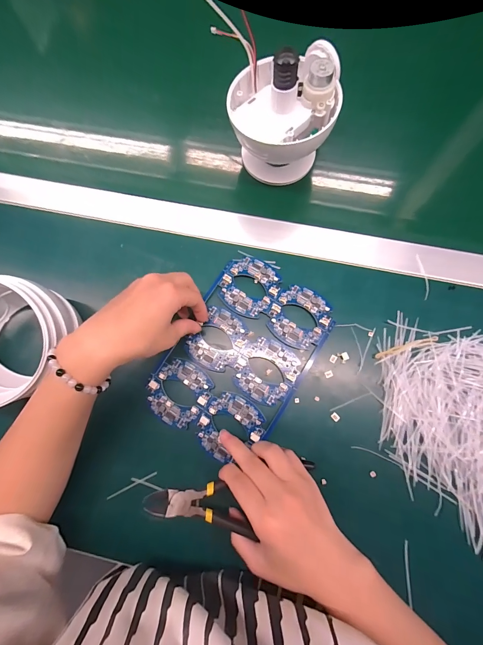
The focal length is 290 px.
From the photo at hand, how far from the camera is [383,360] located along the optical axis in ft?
1.002

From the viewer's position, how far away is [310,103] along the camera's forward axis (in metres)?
0.300

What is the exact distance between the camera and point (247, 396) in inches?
11.77

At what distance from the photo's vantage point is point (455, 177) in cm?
72.6

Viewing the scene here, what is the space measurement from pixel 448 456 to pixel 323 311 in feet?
0.607

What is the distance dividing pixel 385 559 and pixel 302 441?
0.407 feet

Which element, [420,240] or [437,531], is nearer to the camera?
[437,531]

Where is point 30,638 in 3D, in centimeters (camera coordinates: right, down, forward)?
(-14.1, 21.0, 19.1)

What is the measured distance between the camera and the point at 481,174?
0.655m

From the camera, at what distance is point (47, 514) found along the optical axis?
0.259m

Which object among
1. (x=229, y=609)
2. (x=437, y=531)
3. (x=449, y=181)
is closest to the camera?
(x=229, y=609)

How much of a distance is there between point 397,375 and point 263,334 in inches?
5.73

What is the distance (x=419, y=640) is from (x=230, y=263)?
35.6 centimetres

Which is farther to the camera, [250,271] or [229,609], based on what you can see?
[250,271]

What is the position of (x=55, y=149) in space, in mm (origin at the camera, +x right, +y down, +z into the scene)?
(-252, -233, 389)

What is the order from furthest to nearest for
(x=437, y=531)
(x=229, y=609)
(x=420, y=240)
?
(x=420, y=240), (x=437, y=531), (x=229, y=609)

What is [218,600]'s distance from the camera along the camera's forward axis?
0.730 ft

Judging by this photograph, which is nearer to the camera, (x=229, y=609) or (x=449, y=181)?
(x=229, y=609)

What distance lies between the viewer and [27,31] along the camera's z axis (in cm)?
62.7

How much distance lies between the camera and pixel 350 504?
0.278 meters

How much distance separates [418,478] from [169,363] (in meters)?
0.274

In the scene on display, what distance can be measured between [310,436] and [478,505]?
0.165 m

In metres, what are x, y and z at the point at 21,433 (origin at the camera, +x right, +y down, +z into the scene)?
(-0.170, 0.086, 0.222)
